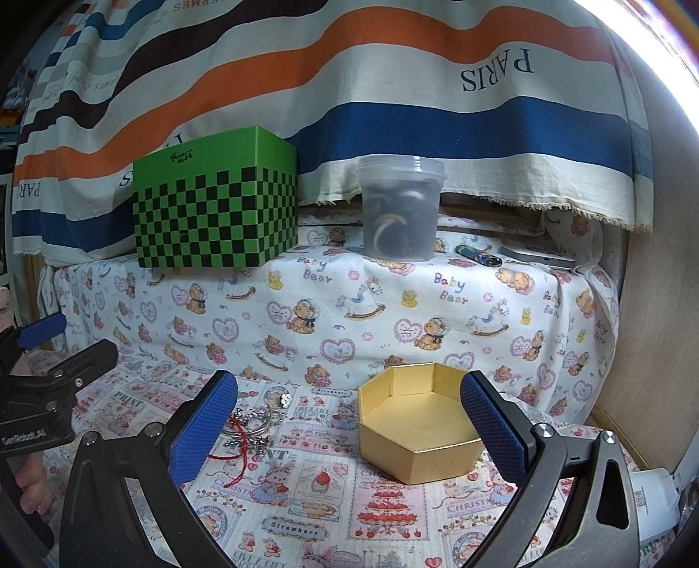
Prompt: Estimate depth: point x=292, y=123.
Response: 312 mm

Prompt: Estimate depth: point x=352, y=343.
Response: 270 mm

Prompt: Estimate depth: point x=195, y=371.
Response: 291 mm

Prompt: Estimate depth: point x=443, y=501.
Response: 143 mm

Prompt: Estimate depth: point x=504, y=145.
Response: 225 mm

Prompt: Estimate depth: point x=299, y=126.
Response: 304 mm

